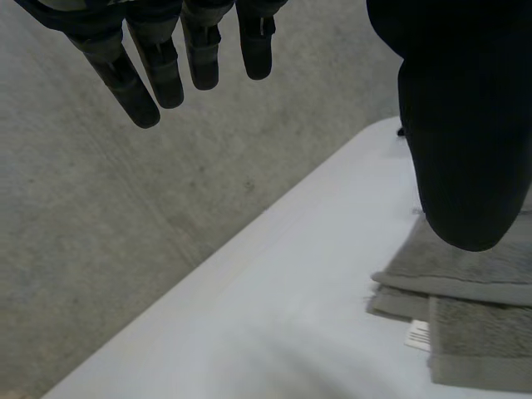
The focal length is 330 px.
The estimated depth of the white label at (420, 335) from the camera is 0.291 m.
